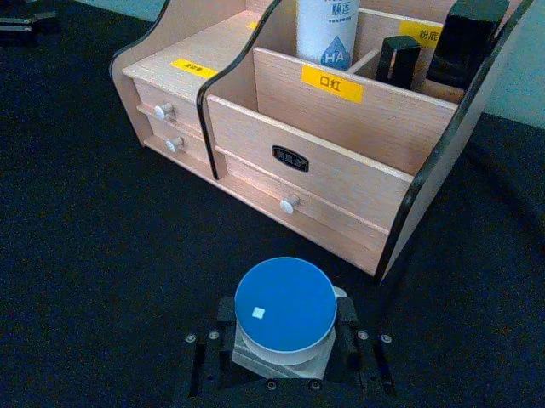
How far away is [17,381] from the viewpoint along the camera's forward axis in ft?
0.684

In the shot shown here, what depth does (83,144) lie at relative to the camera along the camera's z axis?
0.367 m

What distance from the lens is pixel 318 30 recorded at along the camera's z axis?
237 millimetres

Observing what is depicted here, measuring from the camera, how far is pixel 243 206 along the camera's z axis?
294 millimetres

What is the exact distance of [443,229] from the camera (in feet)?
0.868

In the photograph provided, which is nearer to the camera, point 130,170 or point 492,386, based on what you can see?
point 492,386

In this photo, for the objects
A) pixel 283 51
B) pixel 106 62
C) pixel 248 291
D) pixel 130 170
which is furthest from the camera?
pixel 106 62

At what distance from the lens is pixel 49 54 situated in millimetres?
532

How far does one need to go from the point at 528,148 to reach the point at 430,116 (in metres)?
0.185

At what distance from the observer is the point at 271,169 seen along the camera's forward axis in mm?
254

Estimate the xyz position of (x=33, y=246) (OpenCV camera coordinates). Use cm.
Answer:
(-19.9, 3.5, 27.8)

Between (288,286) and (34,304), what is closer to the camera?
(288,286)

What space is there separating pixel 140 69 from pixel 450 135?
0.852 feet

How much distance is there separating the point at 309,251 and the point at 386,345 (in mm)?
130

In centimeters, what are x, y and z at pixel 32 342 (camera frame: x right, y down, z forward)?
(-16.1, 9.3, 22.4)

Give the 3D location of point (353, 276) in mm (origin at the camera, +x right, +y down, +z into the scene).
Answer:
(60, 53, 243)

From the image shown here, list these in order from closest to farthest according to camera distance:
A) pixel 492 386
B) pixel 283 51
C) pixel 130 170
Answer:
pixel 492 386 → pixel 283 51 → pixel 130 170

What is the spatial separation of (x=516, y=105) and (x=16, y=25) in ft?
1.656

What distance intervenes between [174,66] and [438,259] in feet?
0.894

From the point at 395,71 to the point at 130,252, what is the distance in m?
0.239

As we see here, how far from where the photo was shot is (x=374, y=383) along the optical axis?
4.59 inches

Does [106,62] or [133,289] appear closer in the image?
[133,289]

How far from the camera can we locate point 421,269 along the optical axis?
242mm
